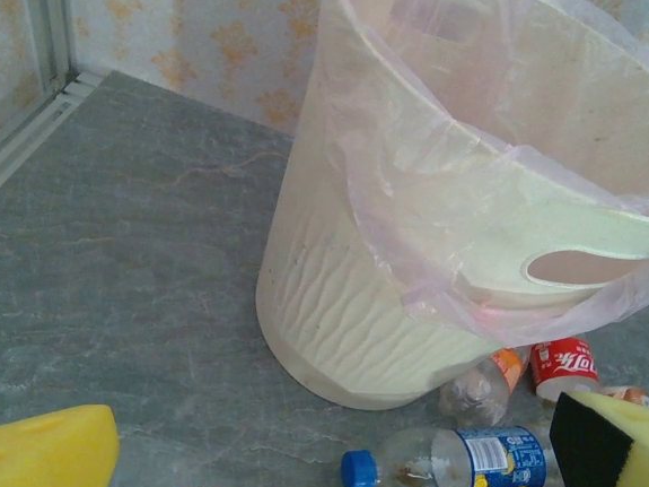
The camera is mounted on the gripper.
- farther of pixel (485, 226) and pixel (186, 388): pixel (186, 388)
- the blue-capped bottle @ (456, 468) camera distance: 0.350 m
- depth at the orange-capped bottle @ (484, 387): 0.412 m
- foreground pick, pixel (151, 217) vs pixel (243, 366): pixel (243, 366)
- range the orange-capped bottle @ (484, 387) to the blue-capped bottle @ (456, 468): 0.089 m
